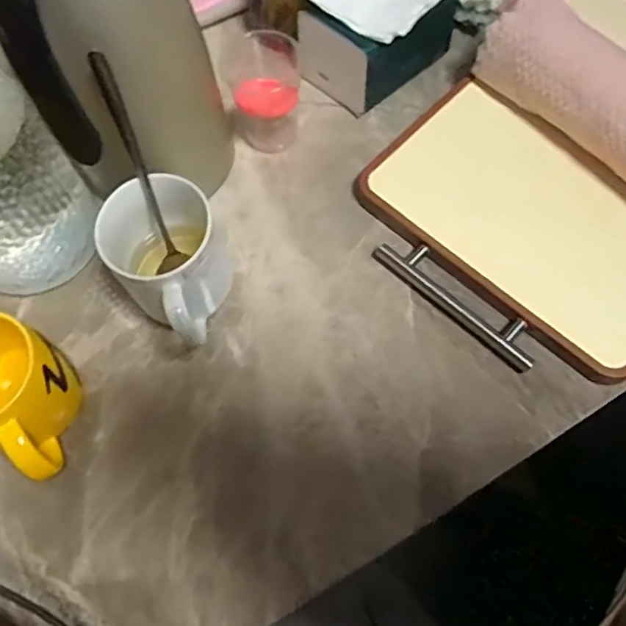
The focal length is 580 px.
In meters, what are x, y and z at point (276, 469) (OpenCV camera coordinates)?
(-0.027, 0.115, 0.426)

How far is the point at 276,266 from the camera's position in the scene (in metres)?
0.485

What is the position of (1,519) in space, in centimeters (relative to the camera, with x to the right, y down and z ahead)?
(-22.4, 14.8, 41.8)

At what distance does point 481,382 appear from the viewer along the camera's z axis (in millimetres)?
442

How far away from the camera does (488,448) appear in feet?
1.380

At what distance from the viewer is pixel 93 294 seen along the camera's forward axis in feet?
1.568

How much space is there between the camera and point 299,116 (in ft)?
1.813

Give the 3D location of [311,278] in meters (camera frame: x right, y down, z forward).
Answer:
(-0.002, -0.029, 0.480)

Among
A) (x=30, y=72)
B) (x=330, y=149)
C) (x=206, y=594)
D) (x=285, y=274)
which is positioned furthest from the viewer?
(x=330, y=149)

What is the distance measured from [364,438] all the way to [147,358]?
18.1 centimetres

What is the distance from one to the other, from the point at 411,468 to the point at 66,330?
0.968 ft

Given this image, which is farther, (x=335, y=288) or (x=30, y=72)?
(x=335, y=288)

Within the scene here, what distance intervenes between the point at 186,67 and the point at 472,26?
0.989 ft

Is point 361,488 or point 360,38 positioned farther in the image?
point 360,38

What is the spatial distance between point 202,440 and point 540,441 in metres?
0.248

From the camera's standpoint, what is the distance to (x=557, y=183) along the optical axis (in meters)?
0.496

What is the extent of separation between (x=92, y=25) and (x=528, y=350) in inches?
15.26

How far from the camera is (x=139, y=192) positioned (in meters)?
0.408

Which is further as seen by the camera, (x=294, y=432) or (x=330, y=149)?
(x=330, y=149)

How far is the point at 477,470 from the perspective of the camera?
16.35 inches

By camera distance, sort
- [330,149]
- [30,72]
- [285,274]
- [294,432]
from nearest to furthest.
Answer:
[30,72] < [294,432] < [285,274] < [330,149]

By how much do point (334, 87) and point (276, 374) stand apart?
28.1cm

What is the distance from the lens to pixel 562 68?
0.460 m
